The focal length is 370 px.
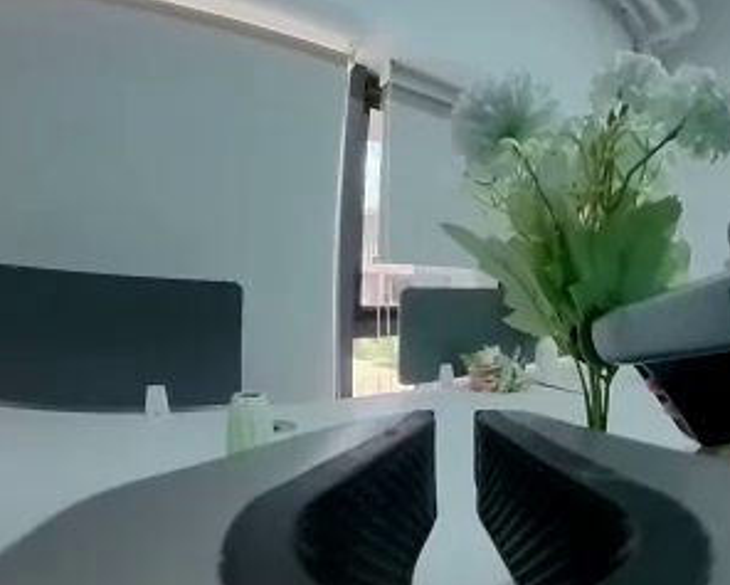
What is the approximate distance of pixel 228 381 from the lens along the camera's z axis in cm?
71.9

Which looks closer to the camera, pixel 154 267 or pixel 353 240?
pixel 154 267

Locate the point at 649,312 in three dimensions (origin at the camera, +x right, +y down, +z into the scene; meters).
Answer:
(0.107, 0.011, 0.117)

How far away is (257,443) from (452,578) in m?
0.243

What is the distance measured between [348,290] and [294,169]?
0.378 m

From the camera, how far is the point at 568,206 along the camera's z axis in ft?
0.447

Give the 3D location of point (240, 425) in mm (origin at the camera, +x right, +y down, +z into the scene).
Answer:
(-140, 148, 416)

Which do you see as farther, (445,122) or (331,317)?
(445,122)

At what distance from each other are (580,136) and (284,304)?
862 millimetres

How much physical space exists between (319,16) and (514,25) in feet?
2.652

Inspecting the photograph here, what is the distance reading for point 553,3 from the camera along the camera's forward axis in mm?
1276

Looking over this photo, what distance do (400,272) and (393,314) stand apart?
0.452ft

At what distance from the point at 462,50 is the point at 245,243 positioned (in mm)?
896

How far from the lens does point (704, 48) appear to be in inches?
55.86

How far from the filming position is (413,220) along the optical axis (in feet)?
3.723

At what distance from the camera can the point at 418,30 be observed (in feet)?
3.103

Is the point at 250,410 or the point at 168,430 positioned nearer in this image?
the point at 250,410

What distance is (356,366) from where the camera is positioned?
3.672 feet

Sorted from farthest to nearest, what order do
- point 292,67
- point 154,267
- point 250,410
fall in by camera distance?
point 292,67 > point 154,267 > point 250,410

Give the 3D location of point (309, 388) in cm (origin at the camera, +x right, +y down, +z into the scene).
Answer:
(-14.3, 24.4, 96.5)

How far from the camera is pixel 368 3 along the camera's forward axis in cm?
87.5

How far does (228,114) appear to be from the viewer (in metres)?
0.865

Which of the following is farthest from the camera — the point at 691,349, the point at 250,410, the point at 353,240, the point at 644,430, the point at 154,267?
the point at 353,240
